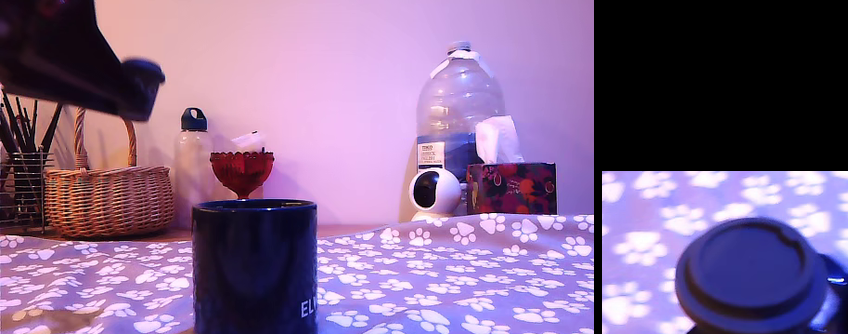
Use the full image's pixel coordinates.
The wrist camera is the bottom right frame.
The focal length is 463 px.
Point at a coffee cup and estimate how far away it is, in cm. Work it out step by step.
Location: (750, 274)
Opposite edges: (697, 328), (824, 267)
Span in pixels = √((824 - 697)² + (328 - 267)²) = 141 px
Physical span ≈ 3.2 cm
Depth = focal length · physical span / span in pixels = 463 · 3.2 / 141 = 10.5 cm
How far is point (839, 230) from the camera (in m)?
0.37
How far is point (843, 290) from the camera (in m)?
0.23
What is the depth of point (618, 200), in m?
0.36
